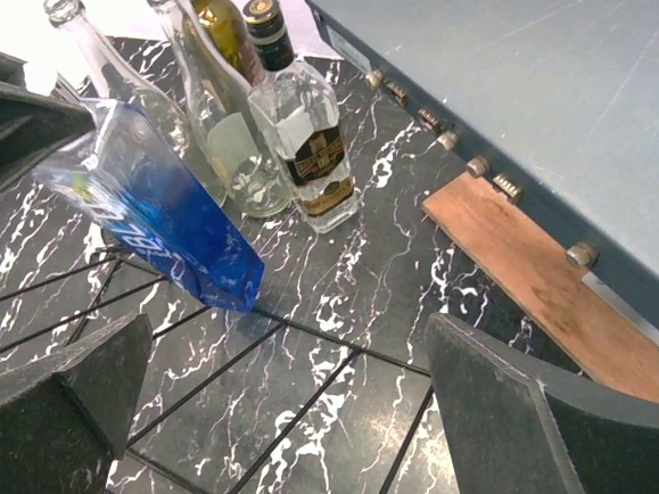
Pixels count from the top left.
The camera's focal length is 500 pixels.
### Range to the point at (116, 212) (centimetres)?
31.3

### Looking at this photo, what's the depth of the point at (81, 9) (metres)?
0.402

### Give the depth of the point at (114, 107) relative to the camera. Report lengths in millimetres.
282

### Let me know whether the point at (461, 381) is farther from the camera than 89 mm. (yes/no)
Yes.

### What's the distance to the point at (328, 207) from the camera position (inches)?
21.8

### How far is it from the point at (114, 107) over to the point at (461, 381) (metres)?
0.253

